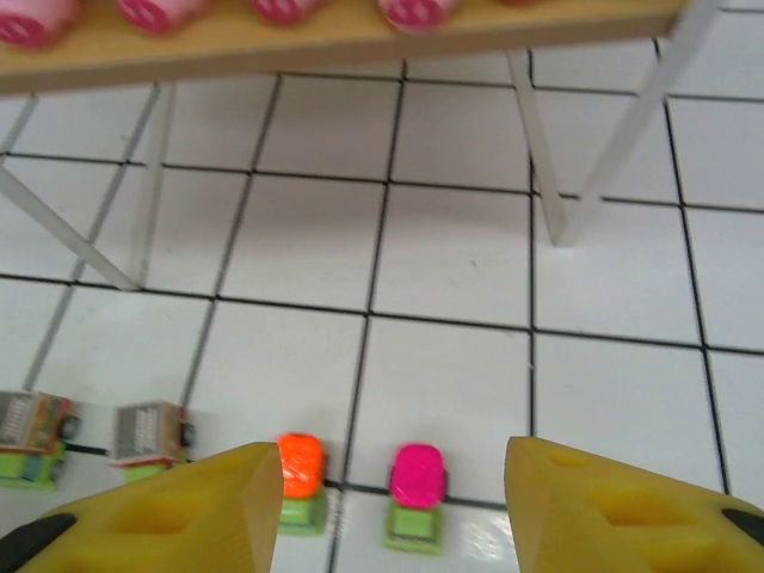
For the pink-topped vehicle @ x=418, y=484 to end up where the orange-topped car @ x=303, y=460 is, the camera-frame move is 2 inches left, 0 inches up and 0 inches forward.
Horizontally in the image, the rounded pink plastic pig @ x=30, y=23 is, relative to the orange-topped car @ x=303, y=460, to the left.
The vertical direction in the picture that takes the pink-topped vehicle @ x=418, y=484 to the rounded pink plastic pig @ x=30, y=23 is up.
